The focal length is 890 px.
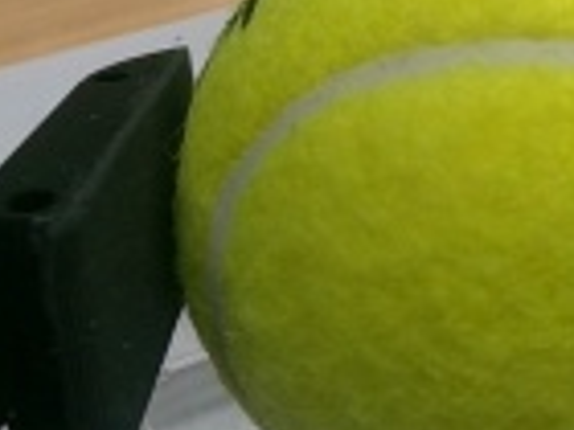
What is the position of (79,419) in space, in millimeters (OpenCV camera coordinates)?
(-17, 17, 80)

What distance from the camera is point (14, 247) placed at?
7.6 cm

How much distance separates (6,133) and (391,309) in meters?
0.268

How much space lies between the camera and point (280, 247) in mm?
72

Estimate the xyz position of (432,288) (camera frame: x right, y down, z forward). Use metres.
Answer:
(0.011, 0.005, 0.065)

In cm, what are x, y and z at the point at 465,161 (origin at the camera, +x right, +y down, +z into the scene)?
(1.3, -0.4, 6.3)

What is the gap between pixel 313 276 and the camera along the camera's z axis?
7.0cm

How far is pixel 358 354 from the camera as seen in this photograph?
0.069 m

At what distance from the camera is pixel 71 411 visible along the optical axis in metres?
0.080

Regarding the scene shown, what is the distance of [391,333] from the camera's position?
6.7cm

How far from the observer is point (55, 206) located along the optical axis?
0.077 m

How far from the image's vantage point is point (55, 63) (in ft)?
1.075

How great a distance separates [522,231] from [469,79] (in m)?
0.012

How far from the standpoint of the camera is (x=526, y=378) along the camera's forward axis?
6.5cm

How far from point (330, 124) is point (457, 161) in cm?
1.1
